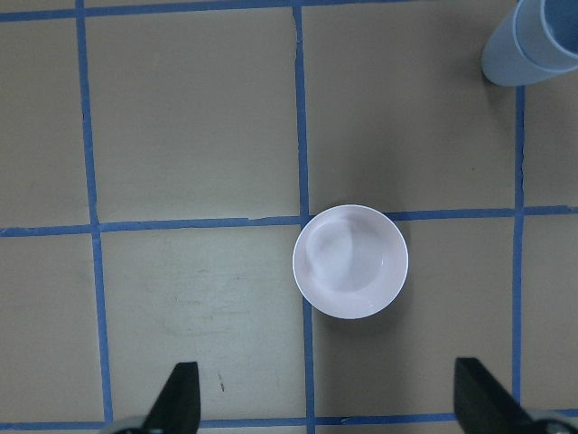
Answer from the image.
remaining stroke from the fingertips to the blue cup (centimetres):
21
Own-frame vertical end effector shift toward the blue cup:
up
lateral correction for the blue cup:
right
